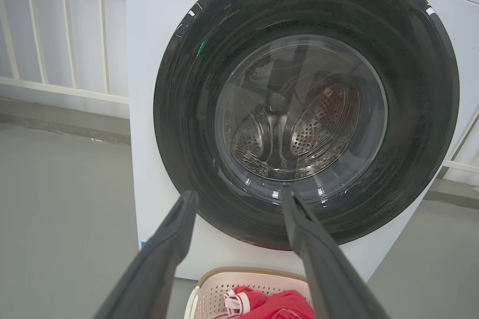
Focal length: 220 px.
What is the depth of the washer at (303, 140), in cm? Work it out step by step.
Actual size ≈ 52.0 cm
Endpoints: (131, 140), (455, 140)
Apparent size = 455 - 131 = 324 px
Distance from the camera = focal length · actual size / apparent size = 220 · 52.0 / 324 = 35.3 cm
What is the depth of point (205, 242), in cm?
46.7
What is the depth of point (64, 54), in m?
0.952
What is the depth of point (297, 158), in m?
0.415
